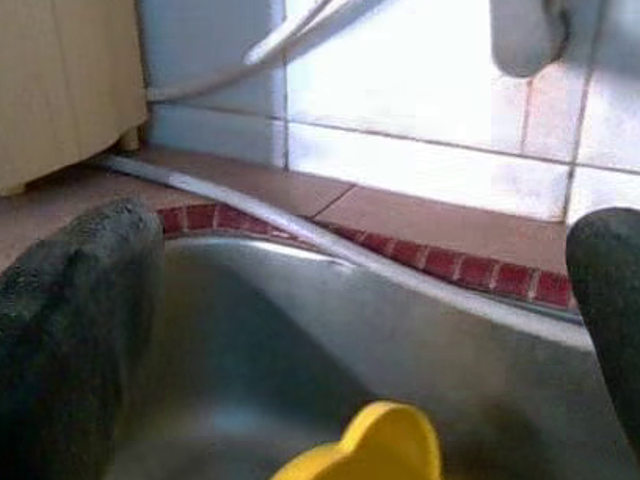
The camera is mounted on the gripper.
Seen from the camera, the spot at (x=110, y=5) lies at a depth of 40.9 cm.
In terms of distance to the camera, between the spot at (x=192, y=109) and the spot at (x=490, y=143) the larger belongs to the spot at (x=192, y=109).
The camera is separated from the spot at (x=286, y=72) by 41.7 cm.
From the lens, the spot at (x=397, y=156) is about 40.3 cm away.
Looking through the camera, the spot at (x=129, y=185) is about 41.5 cm away.
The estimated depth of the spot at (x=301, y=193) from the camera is 40.8 cm.
